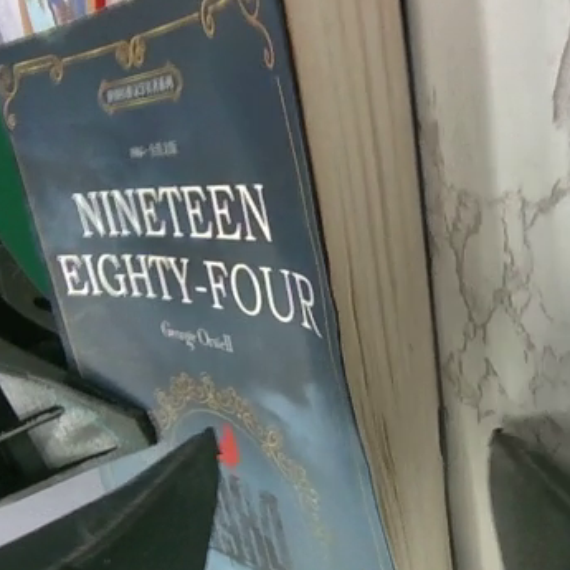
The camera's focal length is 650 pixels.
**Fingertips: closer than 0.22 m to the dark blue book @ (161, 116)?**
yes

